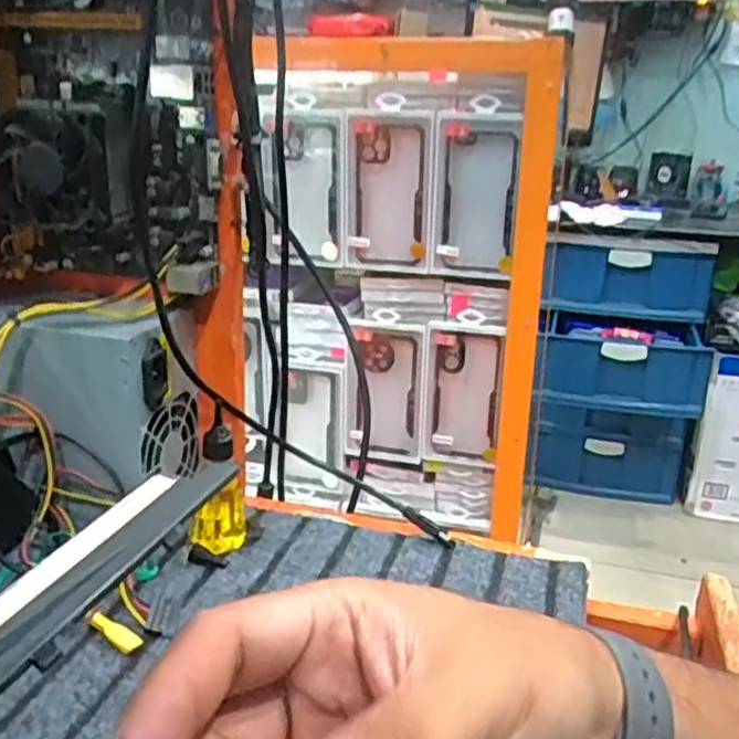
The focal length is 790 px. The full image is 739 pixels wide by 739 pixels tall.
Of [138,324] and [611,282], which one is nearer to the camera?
[138,324]

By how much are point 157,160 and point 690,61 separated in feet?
7.105

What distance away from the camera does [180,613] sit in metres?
0.460

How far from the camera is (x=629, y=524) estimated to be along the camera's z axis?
2190 mm

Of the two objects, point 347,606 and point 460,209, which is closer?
point 347,606

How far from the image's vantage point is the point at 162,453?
530 millimetres

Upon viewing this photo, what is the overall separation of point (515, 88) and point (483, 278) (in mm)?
221

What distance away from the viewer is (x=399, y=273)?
0.991 metres

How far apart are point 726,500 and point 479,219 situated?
5.340ft

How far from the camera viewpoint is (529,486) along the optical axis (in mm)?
2293

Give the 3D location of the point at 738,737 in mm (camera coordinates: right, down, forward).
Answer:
(124, 123, 265)

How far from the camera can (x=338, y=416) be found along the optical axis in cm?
106.4

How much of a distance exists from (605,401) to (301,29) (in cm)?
129.5

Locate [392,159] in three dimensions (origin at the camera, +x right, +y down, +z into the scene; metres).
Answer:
(0.028, -0.253, 0.959)

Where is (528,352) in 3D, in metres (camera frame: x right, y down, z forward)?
(0.196, -0.020, 0.975)

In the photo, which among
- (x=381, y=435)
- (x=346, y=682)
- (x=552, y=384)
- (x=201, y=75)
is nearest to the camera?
(x=346, y=682)

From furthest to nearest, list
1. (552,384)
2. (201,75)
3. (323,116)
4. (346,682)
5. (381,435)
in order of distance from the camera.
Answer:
(552,384) → (381,435) → (323,116) → (201,75) → (346,682)

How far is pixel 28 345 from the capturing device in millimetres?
492

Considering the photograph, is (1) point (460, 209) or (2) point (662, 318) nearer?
(1) point (460, 209)

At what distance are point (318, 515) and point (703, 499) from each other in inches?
76.15

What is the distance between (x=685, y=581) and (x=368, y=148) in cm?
146.8

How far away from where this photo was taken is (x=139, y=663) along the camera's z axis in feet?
1.402

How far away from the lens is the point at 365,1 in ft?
7.799
